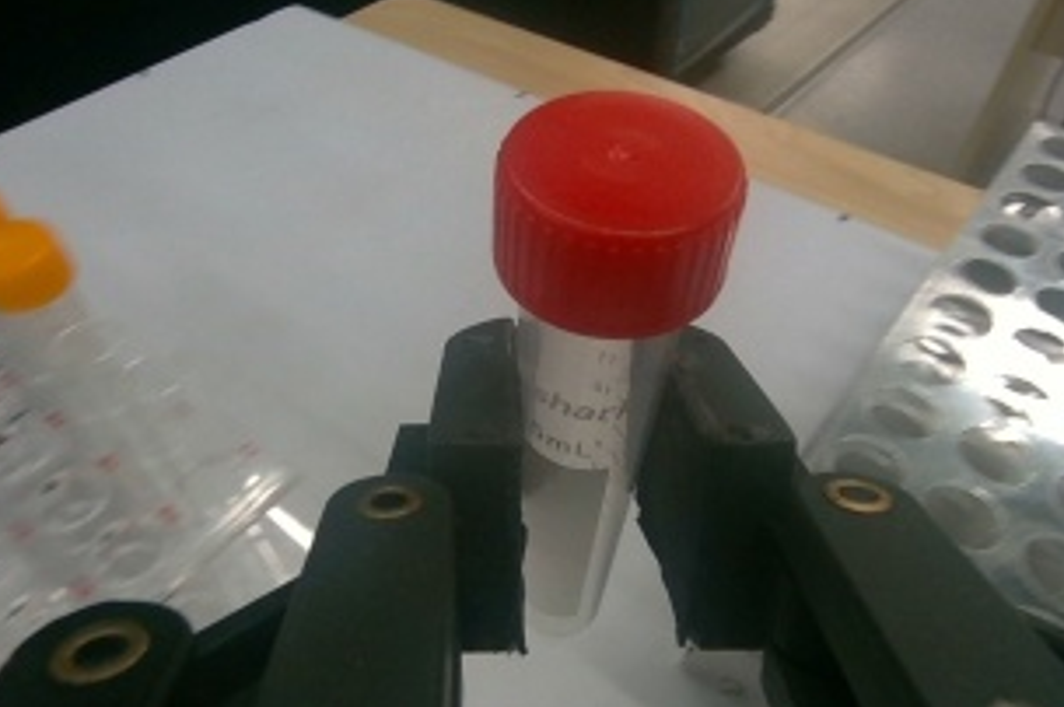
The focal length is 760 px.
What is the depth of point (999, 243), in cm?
25.0
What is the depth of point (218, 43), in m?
0.492
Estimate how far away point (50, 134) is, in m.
0.420
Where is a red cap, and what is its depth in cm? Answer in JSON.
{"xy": [621, 173], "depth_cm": 5.7}
